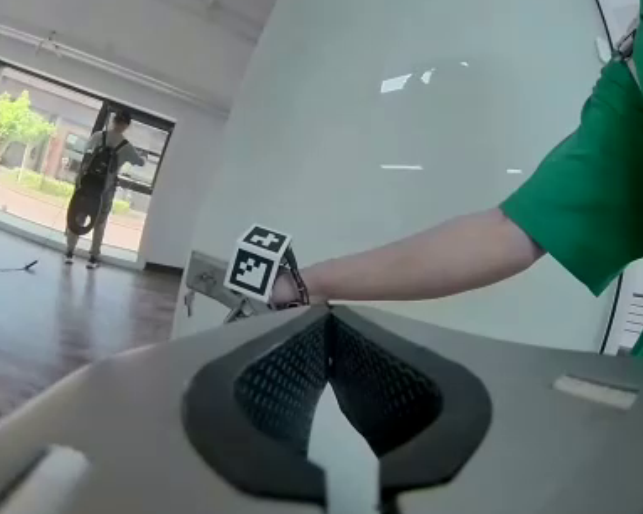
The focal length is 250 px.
The point at (407,167) nearer to the lens than the point at (151,288)? Write 1 for yes and 0 for no.
Answer: 1
Depth to the point at (148,88), please. Reply in plain English.
Answer: The z-distance from the camera to the point at (148,88) is 7.4 feet.
From where this photo was taken, how far away is the point at (521,29)? Reply in plain English.
Answer: The point at (521,29) lies at roughly 1.3 feet from the camera.
So how far away from us is the point at (116,296) in this picture? Reply in plain English.
Answer: Judging by eye, the point at (116,296) is 6.8 feet from the camera.
how far between the point at (148,202) and the point at (151,288)
Reply in plain English.
Answer: The 3D distance between the point at (148,202) and the point at (151,288) comes to 3.6 feet.
Distance of the point at (148,88) relative to the point at (407,167)? Reply in plain English.
Answer: The Euclidean distance from the point at (407,167) to the point at (148,88) measures 10.9 feet.
